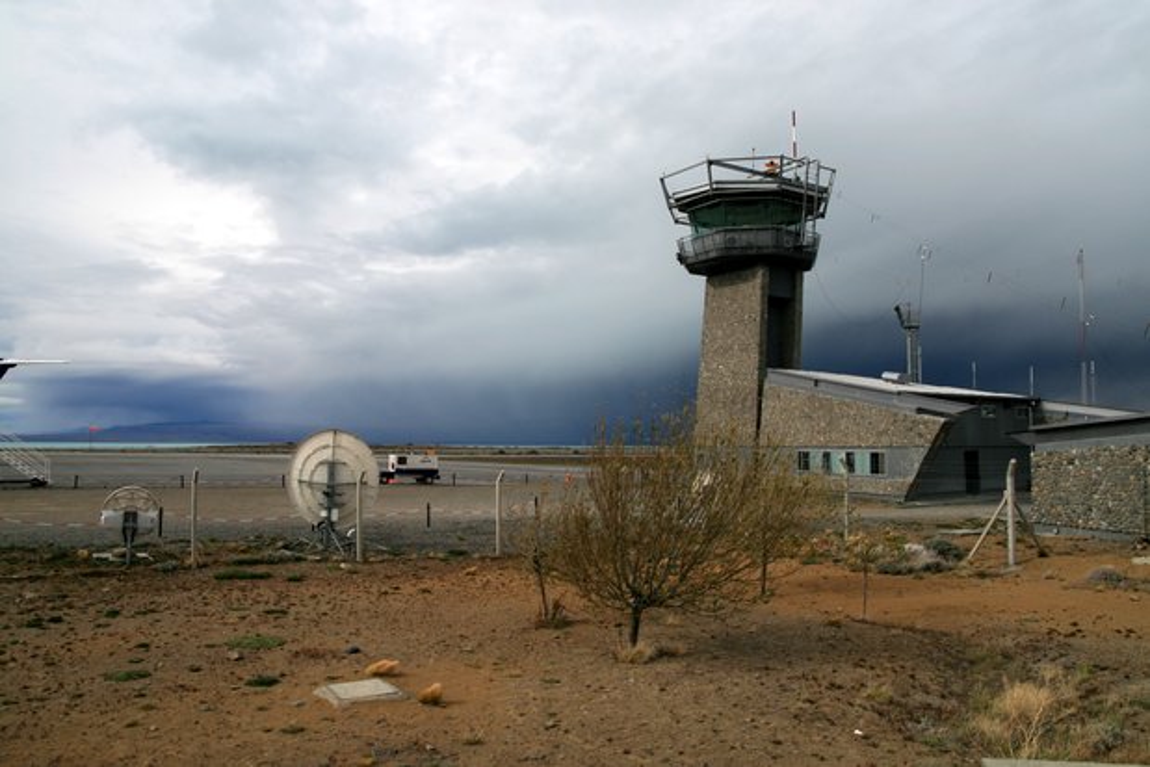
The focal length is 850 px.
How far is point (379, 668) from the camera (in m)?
8.281
